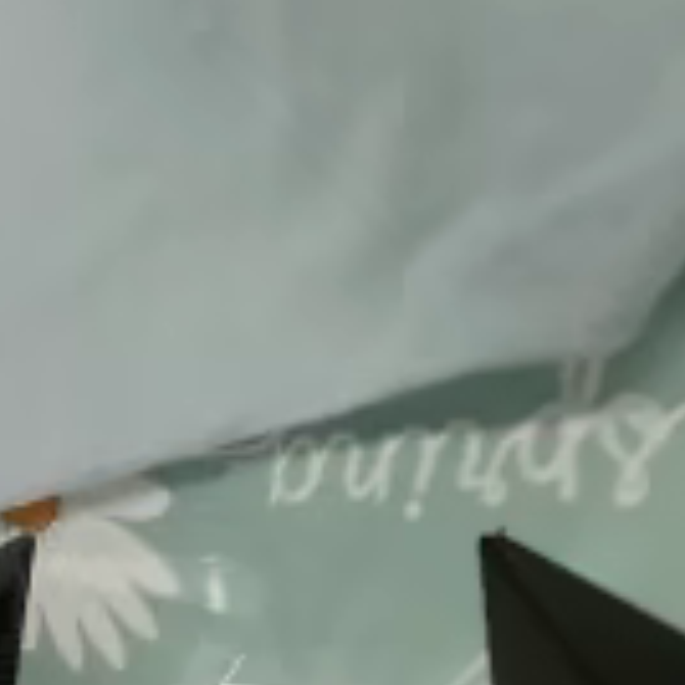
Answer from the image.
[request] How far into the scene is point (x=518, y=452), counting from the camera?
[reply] 23.8 cm
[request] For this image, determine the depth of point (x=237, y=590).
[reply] 29.6 cm
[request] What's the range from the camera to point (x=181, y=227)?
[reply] 27.3 cm
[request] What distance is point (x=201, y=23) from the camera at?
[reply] 25.2 cm
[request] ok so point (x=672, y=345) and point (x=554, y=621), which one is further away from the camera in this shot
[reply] Point (x=672, y=345)
